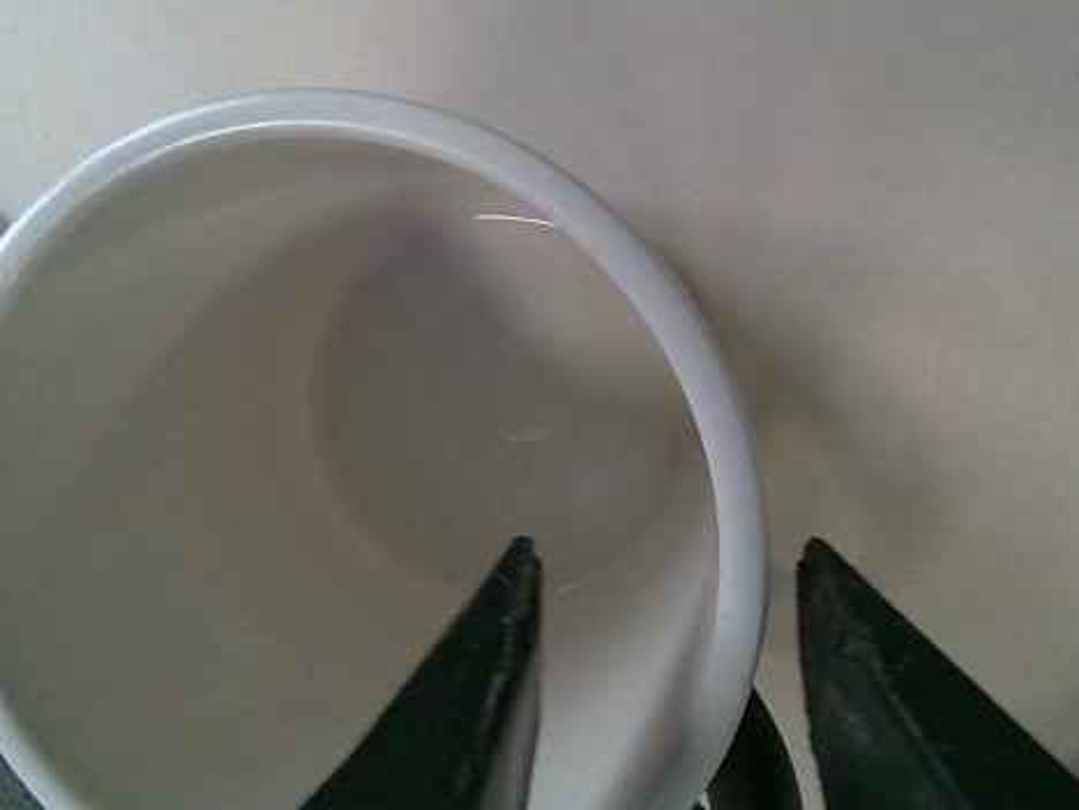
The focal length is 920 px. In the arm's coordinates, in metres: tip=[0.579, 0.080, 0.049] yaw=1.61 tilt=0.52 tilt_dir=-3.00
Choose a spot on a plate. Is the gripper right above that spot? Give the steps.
Plate: pixel (960, 144)
Spot straight below the gripper: (653, 474)
Error right in the picture ~ 0.053 m
Error up in the picture ~ 0.061 m
Picture right, in the arm's axes = (cos(yaw), sin(yaw)) = (cos(1.61), sin(1.61)) = (-0.039, 0.999)
Picture up, in the arm's axes = (-sin(yaw), cos(yaw)) = (-0.999, -0.039)
Move = error right * picture right + error up * picture up = 0.053 * (-0.039, 0.999) + 0.061 * (-0.999, -0.039) = (-0.063, 0.051) m
Goal = tip + move = (0.579, 0.080) + (-0.063, 0.051) = (0.516, 0.131) m
Distance to move = sqrt((-0.063)**2 + 0.051**2) = 0.081 m
Lined up (within 0.02 m)? 0.081 >= 0.02, so no
